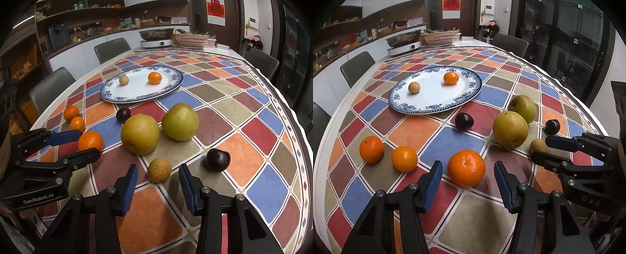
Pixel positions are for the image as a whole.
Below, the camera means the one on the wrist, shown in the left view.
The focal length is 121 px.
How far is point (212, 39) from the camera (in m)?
0.650
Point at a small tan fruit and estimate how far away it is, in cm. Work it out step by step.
Pixel: (159, 170)
Edges: (159, 157), (159, 183)
Apparent size = 183 - 157 = 26 px
Actual size: about 2.8 cm
Depth = focal length * actual size / apparent size = 121 * 2.8 / 26 = 13.0 cm
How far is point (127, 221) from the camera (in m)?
0.103
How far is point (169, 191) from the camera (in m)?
0.123
